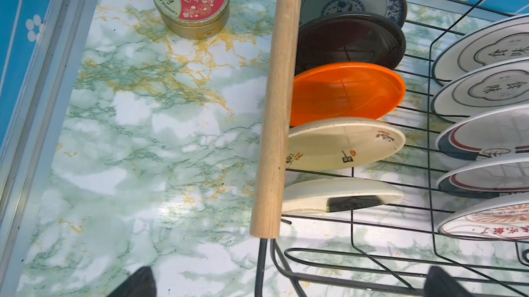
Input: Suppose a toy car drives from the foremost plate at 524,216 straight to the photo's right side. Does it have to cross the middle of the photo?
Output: no
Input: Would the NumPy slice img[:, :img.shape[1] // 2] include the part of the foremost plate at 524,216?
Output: no
